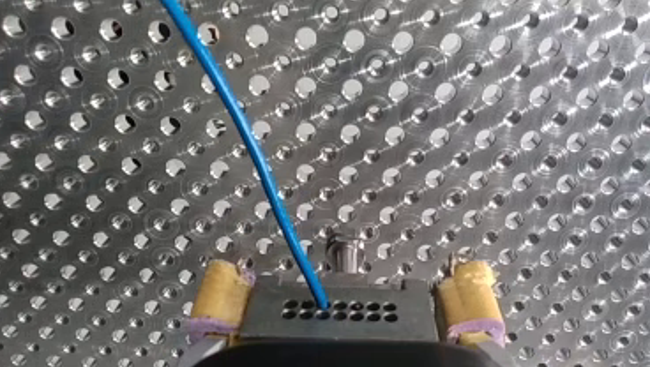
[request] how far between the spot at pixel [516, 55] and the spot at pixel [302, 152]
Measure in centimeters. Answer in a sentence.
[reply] The actual distance between the spot at pixel [516, 55] and the spot at pixel [302, 152] is close to 10.0 cm.
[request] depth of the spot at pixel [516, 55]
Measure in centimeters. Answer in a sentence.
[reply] The z-distance from the camera to the spot at pixel [516, 55] is 22.2 cm.
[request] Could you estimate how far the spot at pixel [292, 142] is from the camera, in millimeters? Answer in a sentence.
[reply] The camera sees the spot at pixel [292, 142] at a depth of 242 mm.
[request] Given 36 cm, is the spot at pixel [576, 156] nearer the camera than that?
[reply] Yes.
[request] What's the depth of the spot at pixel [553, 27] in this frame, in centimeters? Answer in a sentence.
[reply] In this image, the depth of the spot at pixel [553, 27] is roughly 21.7 cm.
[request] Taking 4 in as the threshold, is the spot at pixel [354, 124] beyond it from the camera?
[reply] Yes.
